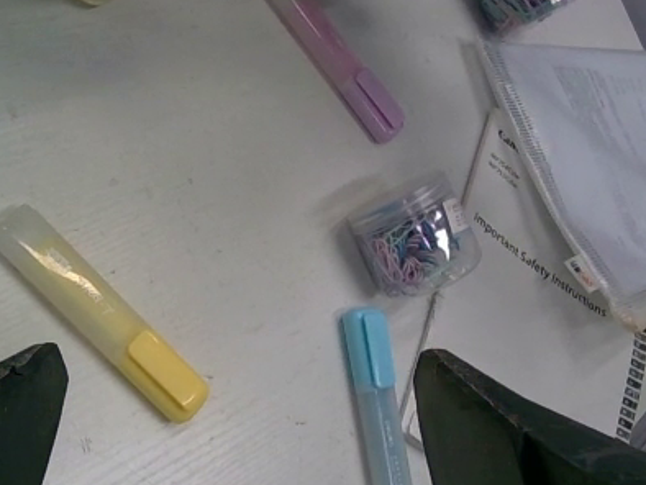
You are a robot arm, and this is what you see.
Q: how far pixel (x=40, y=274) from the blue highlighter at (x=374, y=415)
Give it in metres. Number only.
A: 0.186
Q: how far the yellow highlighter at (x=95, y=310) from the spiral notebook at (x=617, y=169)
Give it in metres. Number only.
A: 0.444
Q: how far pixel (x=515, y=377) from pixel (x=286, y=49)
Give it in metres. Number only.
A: 0.251
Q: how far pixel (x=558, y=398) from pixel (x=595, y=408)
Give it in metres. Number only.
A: 0.036
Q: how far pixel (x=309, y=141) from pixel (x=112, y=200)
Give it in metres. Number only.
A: 0.129
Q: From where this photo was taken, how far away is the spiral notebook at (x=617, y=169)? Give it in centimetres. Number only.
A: 54.7
